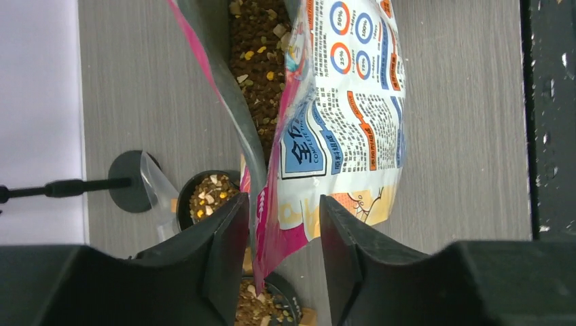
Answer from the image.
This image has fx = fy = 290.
How much distance separates the camera from point (111, 140)? Answer in meters. No need to be exact. Number only.

0.54

How much distance separates the camera from point (299, 180)? Answer in meters. No need to be exact. Number only.

0.17

How much distance separates the camera from point (202, 201)? Answer in meters. No need to be exact. Number only.

0.44

How much distance separates the camera from point (85, 154)? Answer in meters. No need to be exact. Number only.

0.56

